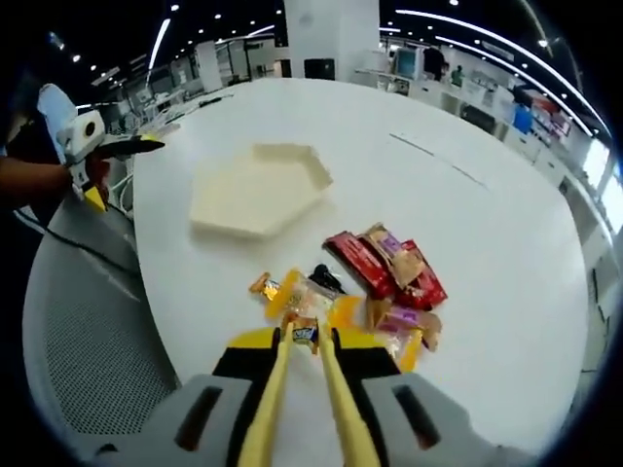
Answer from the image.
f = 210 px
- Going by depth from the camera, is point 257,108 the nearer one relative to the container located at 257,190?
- No.
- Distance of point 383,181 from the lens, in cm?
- 30.9 centimeters.
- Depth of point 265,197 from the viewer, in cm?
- 29.0 centimeters.
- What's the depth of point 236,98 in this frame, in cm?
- 84.7 centimeters.
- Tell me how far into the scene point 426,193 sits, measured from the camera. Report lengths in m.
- 0.288 meters.
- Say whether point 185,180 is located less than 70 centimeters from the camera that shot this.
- Yes.
